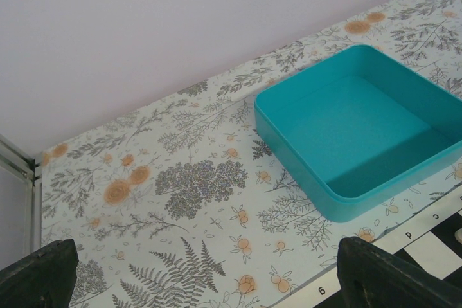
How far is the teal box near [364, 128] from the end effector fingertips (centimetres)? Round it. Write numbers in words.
Thirty-six centimetres
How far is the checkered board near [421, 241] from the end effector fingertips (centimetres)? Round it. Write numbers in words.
Thirty centimetres
